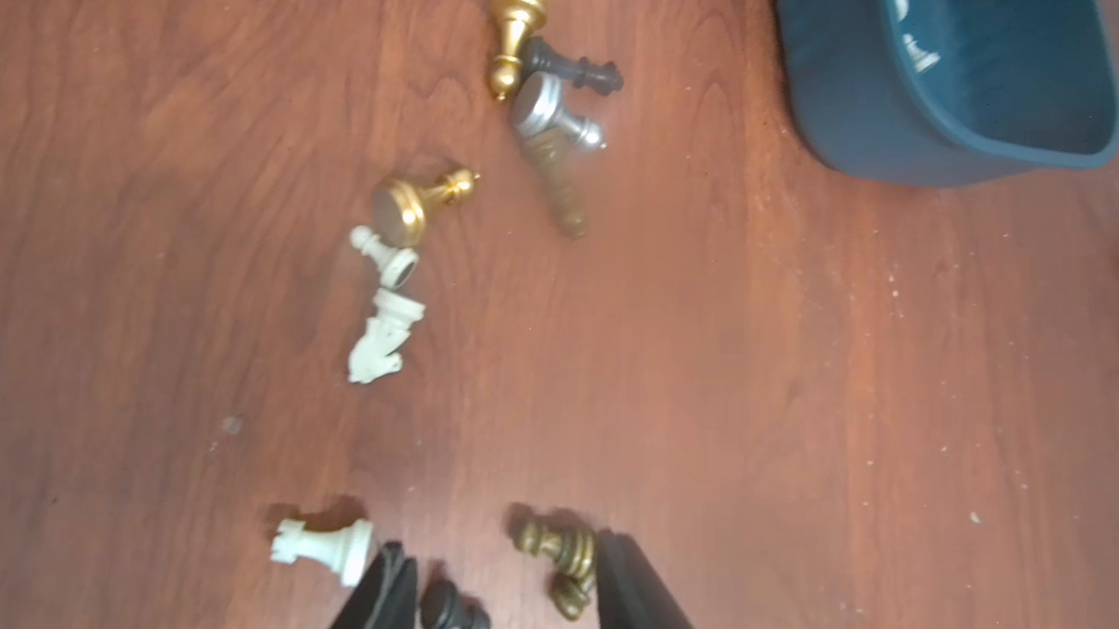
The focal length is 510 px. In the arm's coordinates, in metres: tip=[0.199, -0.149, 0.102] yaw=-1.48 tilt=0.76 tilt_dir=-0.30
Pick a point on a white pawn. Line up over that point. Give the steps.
White pawn: pixel (392, 260)
Spot straight below the gripper: (424, 464)
Offset right in the image ≈ -0.016 m
Offset up in the image ≈ 0.065 m
Image right, in the arm's axes = (cos(yaw), sin(yaw)) = (cos(-1.48), sin(-1.48)) = (0.091, -0.996)
Image up, in the arm's axes = (-sin(yaw), cos(yaw)) = (0.996, 0.091)
Move = offset right * image right + offset up * image up = -0.016 * (0.091, -0.996) + 0.065 * (0.996, 0.091) = (0.063, 0.022) m
Target = tip + move = (0.199, -0.149) + (0.063, 0.022) = (0.262, -0.127) m
Distance to move = sqrt(0.063^2 + 0.022^2) = 0.067 m
Already lined up (within 0.02 m)? 0.067 >= 0.02, so no
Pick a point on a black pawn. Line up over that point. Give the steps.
Black pawn: pixel (581, 72)
Spot straight below the gripper: (424, 464)
Offset right in the image ≈ 0.063 m
Offset up in the image ≈ 0.151 m
Image right, in the arm's axes = (cos(yaw), sin(yaw)) = (cos(-1.48), sin(-1.48)) = (0.091, -0.996)
Image up, in the arm's axes = (-sin(yaw), cos(yaw)) = (0.996, 0.091)
Move = offset right * image right + offset up * image up = 0.063 * (0.091, -0.996) + 0.151 * (0.996, 0.091) = (0.156, -0.049) m
Target = tip + move = (0.199, -0.149) + (0.156, -0.049) = (0.355, -0.198) m
Distance to move = sqrt(0.156^2 + (-0.049)^2) = 0.164 m
Already lined up (within 0.02 m)? 0.164 >= 0.02, so no
